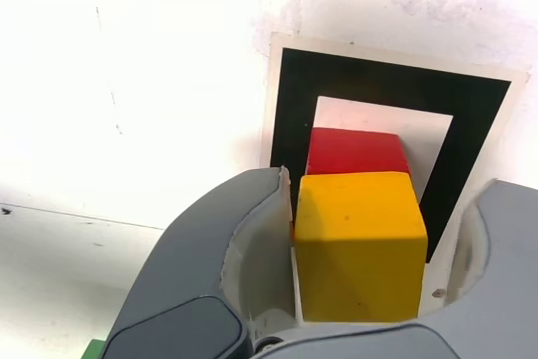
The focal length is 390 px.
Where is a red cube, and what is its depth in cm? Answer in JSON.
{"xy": [356, 151], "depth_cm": 16.5}
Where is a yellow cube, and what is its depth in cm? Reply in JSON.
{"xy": [360, 244], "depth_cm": 11.8}
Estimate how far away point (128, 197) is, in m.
0.217
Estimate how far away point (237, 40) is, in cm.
16.4
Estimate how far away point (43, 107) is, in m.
0.190
